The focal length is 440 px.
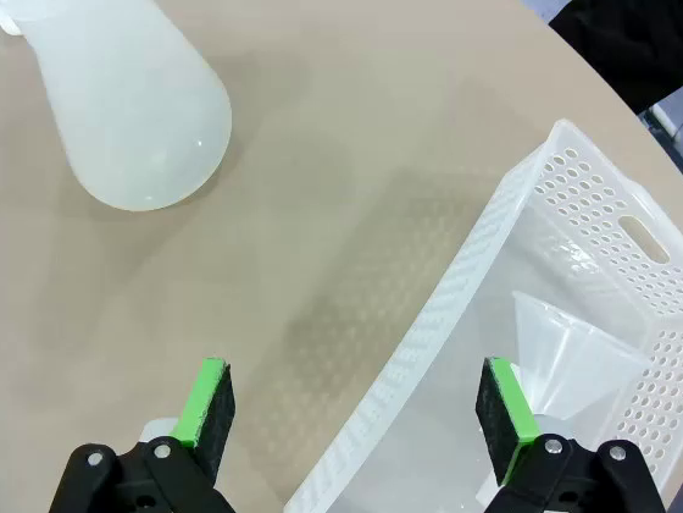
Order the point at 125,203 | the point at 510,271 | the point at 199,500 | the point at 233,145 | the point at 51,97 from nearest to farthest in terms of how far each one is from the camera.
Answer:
the point at 199,500 → the point at 51,97 → the point at 125,203 → the point at 233,145 → the point at 510,271

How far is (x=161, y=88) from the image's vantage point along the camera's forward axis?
0.553 feet

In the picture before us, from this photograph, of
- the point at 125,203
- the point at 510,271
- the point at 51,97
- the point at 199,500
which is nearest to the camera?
the point at 199,500

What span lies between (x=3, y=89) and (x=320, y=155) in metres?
0.242

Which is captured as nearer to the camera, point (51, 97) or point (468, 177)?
point (51, 97)

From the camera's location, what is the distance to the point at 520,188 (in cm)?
22.5

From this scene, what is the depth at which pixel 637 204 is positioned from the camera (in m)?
0.230

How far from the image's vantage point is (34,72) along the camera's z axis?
0.796 feet

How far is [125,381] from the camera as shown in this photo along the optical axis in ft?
0.771

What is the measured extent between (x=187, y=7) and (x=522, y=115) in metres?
0.259

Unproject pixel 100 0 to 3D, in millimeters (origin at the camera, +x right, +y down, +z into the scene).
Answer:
(-74, -78, 105)

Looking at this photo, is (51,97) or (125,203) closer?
(51,97)

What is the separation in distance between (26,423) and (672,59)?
0.959 m

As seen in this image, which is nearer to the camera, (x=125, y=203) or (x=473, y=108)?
(x=125, y=203)

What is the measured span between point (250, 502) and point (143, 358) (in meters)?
0.109

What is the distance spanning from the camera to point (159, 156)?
20.5cm

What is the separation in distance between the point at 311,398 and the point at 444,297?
9.8 cm

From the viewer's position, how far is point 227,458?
241mm

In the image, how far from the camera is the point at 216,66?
0.875 ft

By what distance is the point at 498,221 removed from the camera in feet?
0.751

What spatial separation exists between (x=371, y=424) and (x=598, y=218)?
203mm

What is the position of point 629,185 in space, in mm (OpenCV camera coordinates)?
(175, -43, 226)

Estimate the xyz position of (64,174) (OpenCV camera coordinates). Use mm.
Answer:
(-178, -52, 241)
